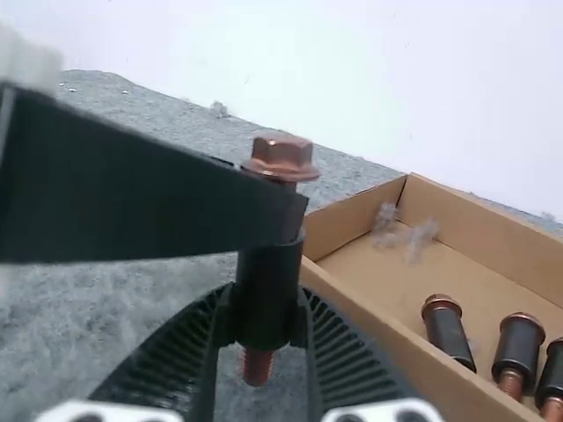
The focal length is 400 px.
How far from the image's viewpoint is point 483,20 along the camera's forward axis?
350 mm

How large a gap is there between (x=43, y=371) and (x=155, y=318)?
53 millimetres

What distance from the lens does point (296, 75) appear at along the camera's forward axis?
459 mm

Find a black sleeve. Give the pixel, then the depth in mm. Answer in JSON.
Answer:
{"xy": [263, 281], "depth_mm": 114}

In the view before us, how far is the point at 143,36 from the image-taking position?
0.555m

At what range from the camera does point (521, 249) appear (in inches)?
10.75

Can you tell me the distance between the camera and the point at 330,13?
415 millimetres

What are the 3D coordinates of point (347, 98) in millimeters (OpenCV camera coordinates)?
(63, -125, 439)

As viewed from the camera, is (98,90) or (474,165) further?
(98,90)

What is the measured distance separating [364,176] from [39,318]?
0.324 metres

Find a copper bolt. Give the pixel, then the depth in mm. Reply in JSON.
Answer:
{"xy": [280, 159], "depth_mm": 105}

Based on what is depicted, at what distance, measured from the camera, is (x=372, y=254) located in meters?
0.288

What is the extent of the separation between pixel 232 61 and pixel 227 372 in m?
0.408

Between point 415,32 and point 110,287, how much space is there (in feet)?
1.134

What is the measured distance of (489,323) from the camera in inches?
9.54

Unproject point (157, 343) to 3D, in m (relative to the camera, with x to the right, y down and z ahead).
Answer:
(-0.031, 0.031, 0.093)

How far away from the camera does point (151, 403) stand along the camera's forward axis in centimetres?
7.7

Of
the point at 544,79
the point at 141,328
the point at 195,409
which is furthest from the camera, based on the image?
the point at 544,79

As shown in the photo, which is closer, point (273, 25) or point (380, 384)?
point (380, 384)
